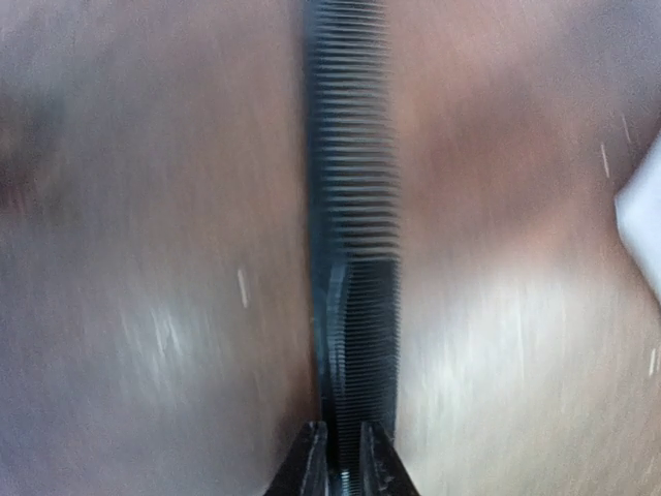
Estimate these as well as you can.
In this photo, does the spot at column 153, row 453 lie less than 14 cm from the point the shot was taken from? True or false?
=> true
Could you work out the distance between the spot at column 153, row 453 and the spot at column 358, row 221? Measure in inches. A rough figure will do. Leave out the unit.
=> 4
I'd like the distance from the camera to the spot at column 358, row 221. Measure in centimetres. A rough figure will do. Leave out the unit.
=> 9
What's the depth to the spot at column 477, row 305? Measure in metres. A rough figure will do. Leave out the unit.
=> 0.10
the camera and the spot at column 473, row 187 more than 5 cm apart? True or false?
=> true
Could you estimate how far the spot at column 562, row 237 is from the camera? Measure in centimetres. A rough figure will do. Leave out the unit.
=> 10
